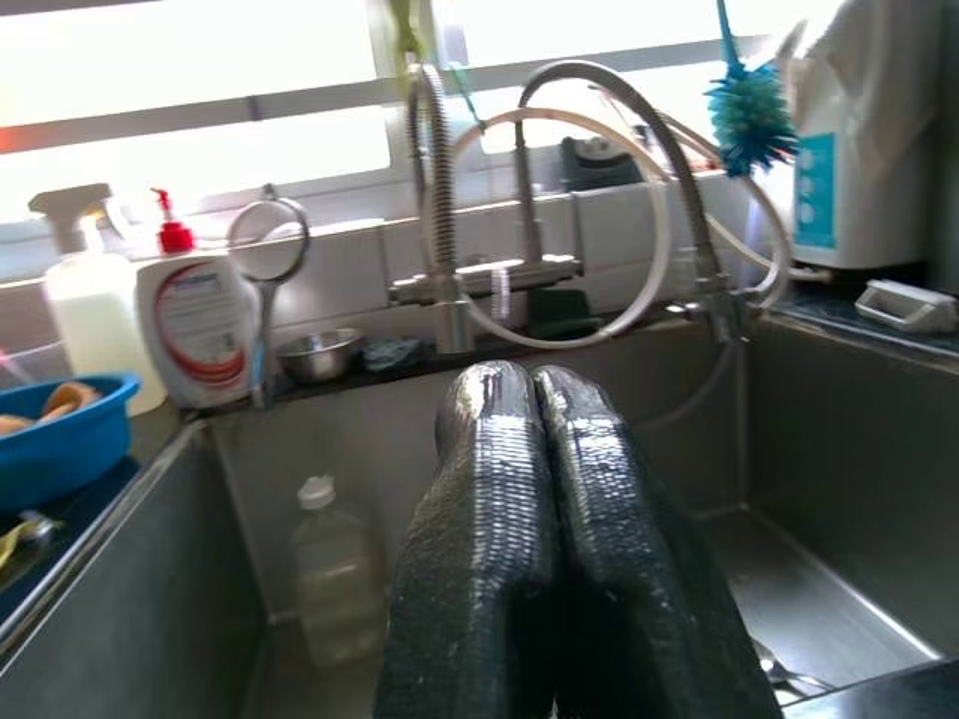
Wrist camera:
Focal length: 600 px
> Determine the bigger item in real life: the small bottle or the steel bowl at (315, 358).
The small bottle.
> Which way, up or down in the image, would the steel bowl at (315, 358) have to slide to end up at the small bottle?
Down.
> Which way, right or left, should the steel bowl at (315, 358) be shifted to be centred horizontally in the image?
Right.
